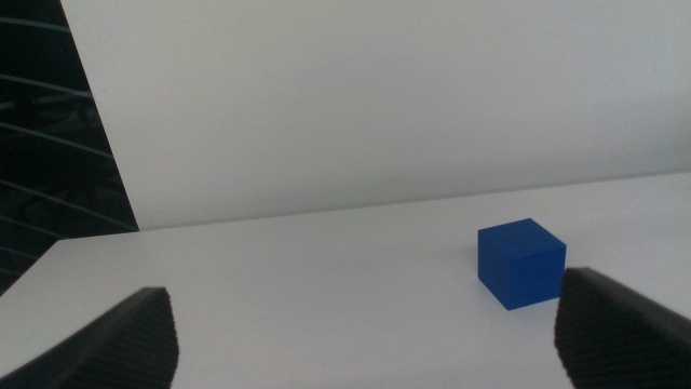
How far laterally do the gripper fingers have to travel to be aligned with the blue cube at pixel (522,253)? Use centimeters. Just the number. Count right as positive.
13.6
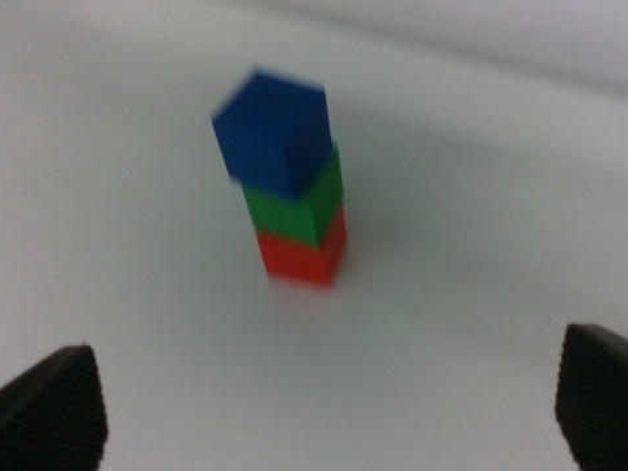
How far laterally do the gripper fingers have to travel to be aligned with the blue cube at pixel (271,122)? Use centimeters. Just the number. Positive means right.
-2.9
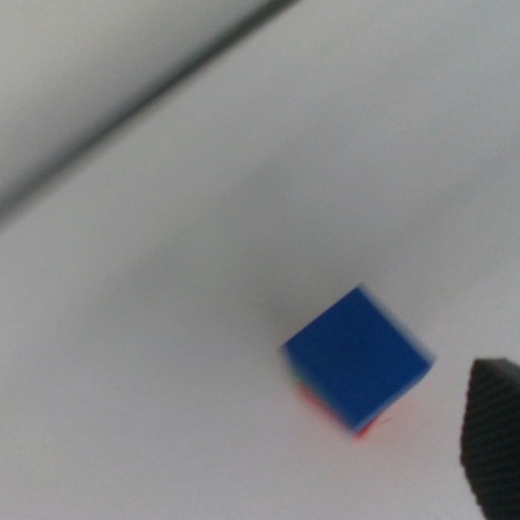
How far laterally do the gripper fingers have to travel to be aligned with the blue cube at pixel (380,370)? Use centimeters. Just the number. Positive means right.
8.1
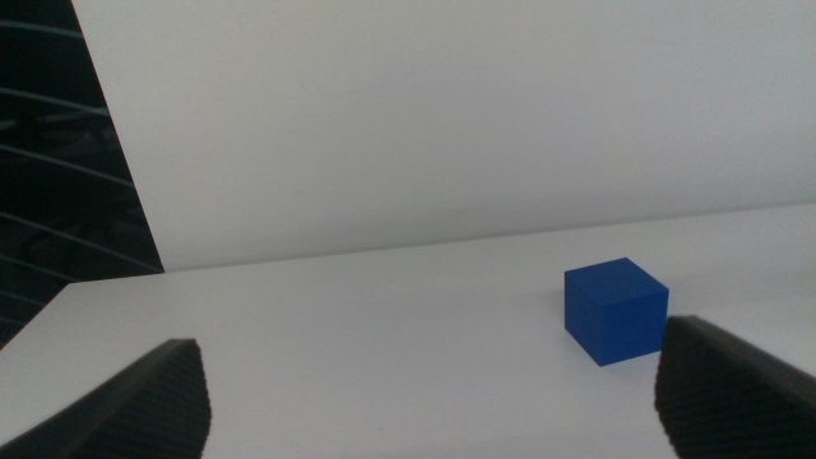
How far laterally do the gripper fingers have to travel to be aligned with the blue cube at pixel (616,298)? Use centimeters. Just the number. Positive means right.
13.6
